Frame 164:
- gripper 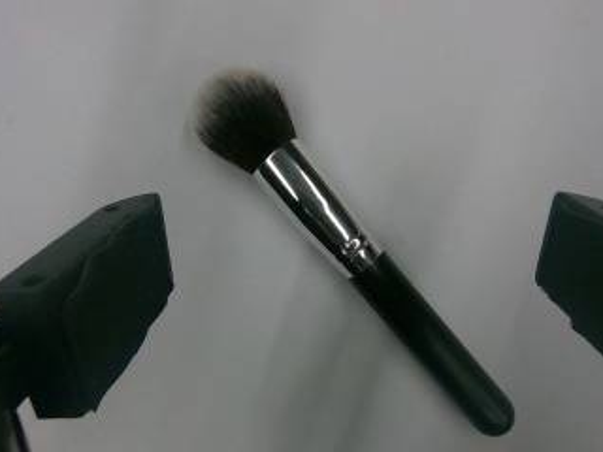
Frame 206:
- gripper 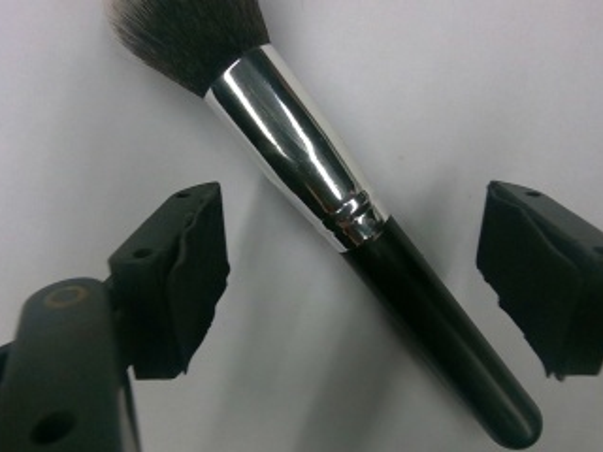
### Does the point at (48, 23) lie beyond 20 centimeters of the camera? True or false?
False

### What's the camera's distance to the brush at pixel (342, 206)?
10.0 centimeters

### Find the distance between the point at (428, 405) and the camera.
12.5 centimeters

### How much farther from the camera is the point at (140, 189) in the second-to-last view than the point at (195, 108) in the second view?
5.2 centimeters

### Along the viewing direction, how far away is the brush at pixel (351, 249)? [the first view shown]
14.2 centimeters

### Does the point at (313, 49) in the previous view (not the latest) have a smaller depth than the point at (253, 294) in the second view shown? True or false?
False

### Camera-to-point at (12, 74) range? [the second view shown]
11.3 centimeters

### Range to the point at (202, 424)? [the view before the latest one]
16.4 centimeters

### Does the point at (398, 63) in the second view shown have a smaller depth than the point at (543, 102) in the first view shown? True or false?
True

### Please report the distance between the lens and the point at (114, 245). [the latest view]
12.0 centimeters

